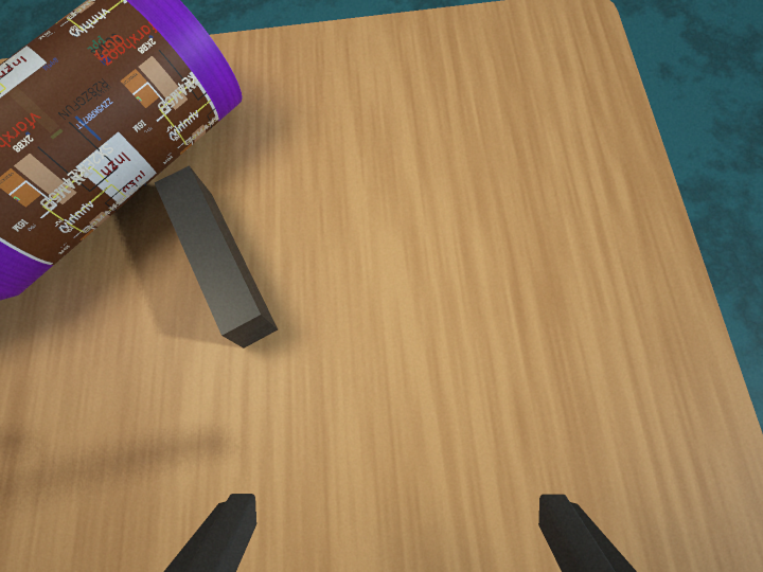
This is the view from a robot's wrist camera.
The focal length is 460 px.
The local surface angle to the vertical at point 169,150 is 15°.
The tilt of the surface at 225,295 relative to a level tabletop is 0°.
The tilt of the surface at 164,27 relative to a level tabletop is 33°.
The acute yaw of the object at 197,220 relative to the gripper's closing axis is 61°.
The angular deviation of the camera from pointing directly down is 19°.
